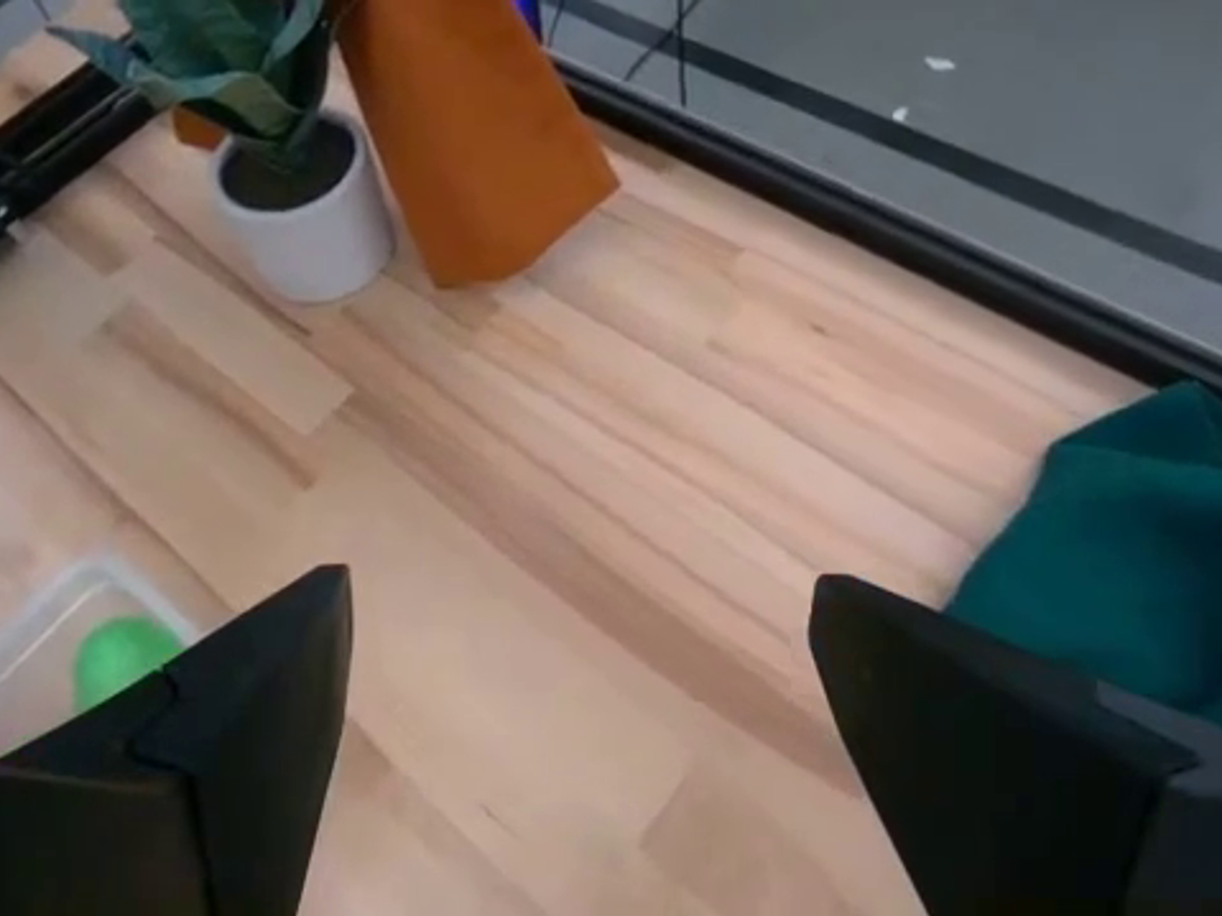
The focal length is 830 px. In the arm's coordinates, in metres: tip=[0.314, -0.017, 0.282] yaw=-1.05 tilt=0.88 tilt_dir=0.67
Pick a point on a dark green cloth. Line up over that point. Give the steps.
Dark green cloth: at (1144, 577)
Spot straight below the gripper: (646, 831)
Gap right in the image ≈ 0.220 m
Gap up in the image ≈ 0.095 m
Image right, in the arm's axes = (cos(yaw), sin(yaw)) = (cos(-1.05), sin(-1.05)) = (0.498, -0.867)
Image up, in the arm's axes = (-sin(yaw), cos(yaw)) = (0.867, 0.498)
Move = gap right × image right + gap up × image up = 0.220 × (0.498, -0.867) + 0.095 × (0.867, 0.498) = (0.192, -0.143) m
Target = tip + move = (0.314, -0.017) + (0.192, -0.143) = (0.506, -0.160) m
Distance to move = √(0.192² + (-0.143)²) = 0.239 m
Lined up before the move (within 0.02 m)? 0.239 ≥ 0.02, so no
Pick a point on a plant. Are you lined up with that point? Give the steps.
Plant: at (258, 98)
Spot straight below the gripper: (646, 831)
Gap right in the image ≈ -0.154 m
Gap up in the image ≈ 0.313 m
Image right, in the arm's axes = (cos(yaw), sin(yaw)) = (cos(-1.05), sin(-1.05)) = (0.498, -0.867)
Image up, in the arm's axes = (-sin(yaw), cos(yaw)) = (0.867, 0.498)
Move = gap right × image right + gap up × image up = -0.154 × (0.498, -0.867) + 0.313 × (0.867, 0.498) = (0.195, 0.289) m
Target = tip + move = (0.314, -0.017) + (0.195, 0.289) = (0.509, 0.272) m
Distance to move = √(0.195² + 0.289²) = 0.349 m
Lined up (within 0.02 m)? 0.349 ≥ 0.02, so no
